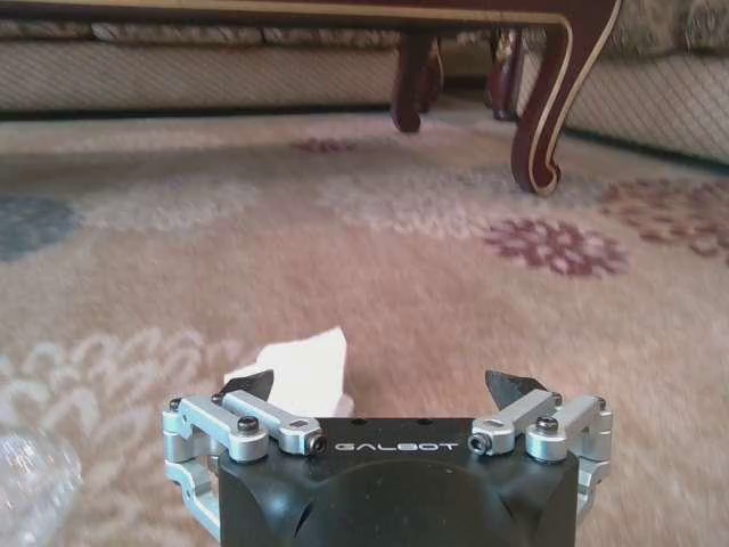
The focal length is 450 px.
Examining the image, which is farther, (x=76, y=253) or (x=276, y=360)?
(x=76, y=253)

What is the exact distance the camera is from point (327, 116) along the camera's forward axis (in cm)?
180.6

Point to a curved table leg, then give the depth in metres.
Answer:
(535,103), 0.842 metres

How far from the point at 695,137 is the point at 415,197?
75.6 centimetres

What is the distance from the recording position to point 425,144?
1334 millimetres

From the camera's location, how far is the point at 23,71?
4.825 ft

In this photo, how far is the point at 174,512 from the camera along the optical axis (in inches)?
11.13

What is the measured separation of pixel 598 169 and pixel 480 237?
614mm

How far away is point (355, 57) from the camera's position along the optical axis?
173.6cm

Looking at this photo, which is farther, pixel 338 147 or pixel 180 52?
pixel 180 52

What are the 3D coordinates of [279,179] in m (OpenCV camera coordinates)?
(-0.172, -0.210, 0.963)

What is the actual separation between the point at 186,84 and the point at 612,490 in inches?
69.44

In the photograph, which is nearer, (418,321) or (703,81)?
(418,321)

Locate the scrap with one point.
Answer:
[302,369]

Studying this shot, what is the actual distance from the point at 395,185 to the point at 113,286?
0.59 metres

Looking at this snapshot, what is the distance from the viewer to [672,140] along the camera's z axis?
1.13 metres

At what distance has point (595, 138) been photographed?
1.41 metres

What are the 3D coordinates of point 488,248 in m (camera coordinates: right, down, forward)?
(0.190, -0.041, 0.657)

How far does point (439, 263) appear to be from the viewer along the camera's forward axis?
2.002ft
